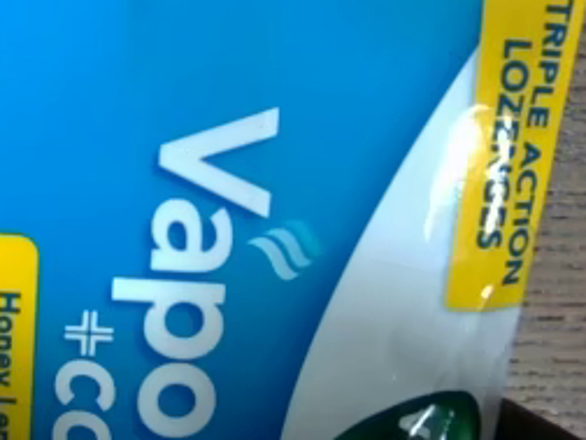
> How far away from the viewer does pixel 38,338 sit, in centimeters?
7.6
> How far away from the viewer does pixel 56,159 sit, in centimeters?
7.2
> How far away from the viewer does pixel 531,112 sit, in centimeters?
8.3
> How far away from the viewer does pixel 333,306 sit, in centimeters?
8.3
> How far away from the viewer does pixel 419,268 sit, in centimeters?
8.5
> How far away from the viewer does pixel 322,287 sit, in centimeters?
8.2
